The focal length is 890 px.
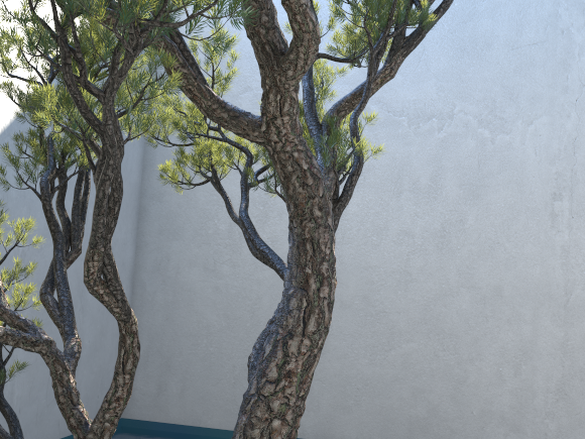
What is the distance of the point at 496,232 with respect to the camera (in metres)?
4.96

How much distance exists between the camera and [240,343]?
5.26 m

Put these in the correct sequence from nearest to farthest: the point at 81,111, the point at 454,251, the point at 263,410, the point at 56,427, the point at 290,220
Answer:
the point at 81,111
the point at 263,410
the point at 290,220
the point at 56,427
the point at 454,251

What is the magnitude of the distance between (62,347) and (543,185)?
2736 mm

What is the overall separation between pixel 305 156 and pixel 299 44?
326 millimetres

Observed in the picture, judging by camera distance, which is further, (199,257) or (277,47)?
(199,257)

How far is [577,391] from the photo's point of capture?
4.80 meters

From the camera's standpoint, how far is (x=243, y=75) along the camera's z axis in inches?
212

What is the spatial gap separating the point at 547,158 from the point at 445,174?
22.3 inches

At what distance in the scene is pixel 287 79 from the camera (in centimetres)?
216

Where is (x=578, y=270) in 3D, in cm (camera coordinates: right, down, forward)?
(157, 28, 484)

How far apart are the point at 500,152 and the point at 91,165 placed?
11.3ft

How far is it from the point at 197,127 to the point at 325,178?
0.95 m

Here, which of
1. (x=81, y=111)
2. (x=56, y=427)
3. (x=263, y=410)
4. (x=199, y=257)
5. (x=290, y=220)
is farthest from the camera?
(x=199, y=257)

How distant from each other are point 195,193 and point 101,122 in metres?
3.49

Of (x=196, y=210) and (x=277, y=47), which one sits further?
(x=196, y=210)

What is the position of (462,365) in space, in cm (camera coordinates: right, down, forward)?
(95, 82, 495)

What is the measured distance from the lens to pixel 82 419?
2.29m

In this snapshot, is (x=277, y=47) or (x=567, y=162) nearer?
(x=277, y=47)

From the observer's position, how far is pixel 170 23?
1506 mm

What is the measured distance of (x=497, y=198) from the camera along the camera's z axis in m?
4.98

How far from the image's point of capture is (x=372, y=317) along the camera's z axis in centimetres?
509

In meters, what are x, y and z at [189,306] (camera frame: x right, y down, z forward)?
(-0.62, 0.52, 5.36)
